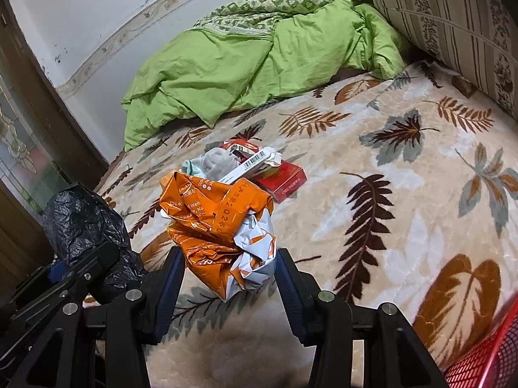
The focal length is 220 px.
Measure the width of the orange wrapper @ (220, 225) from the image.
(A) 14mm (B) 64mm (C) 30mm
B
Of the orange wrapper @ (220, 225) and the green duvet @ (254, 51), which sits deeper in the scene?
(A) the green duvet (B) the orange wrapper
A
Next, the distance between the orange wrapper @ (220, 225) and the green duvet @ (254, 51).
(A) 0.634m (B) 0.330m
A
